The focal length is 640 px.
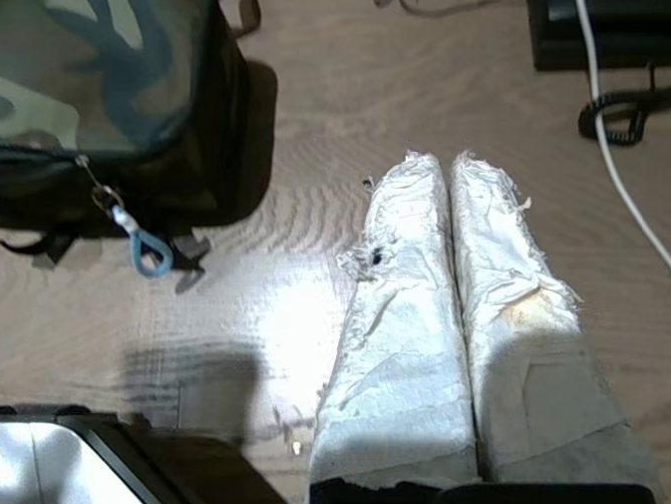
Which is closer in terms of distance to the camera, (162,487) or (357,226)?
(162,487)

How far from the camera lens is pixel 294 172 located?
722 millimetres

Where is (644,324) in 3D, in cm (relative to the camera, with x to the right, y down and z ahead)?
(31.6, 7.5, 63.5)

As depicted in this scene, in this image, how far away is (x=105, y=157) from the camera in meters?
0.549

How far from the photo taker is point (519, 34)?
0.723 metres

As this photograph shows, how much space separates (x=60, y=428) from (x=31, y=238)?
375mm

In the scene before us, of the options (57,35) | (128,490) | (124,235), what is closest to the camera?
(128,490)

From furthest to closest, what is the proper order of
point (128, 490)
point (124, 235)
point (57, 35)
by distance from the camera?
1. point (124, 235)
2. point (57, 35)
3. point (128, 490)

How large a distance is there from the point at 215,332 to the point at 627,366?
0.423 m

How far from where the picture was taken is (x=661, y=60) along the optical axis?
0.673 meters

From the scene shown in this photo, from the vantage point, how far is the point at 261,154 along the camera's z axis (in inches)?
28.75

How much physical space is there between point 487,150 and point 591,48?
0.154m

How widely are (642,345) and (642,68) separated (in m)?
0.308

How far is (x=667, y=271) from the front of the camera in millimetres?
642

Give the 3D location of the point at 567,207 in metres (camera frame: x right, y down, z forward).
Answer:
(0.251, -0.048, 0.672)

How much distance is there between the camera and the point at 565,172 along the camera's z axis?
2.235ft

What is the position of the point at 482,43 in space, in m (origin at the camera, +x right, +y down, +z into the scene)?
(0.172, -0.243, 0.726)

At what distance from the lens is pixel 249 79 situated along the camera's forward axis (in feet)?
2.468

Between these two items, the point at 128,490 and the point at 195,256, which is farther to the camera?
the point at 195,256

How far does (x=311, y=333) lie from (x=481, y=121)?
0.983 ft

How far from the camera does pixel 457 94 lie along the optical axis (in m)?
0.718

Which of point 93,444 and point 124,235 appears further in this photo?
point 124,235

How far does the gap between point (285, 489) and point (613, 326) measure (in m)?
0.366
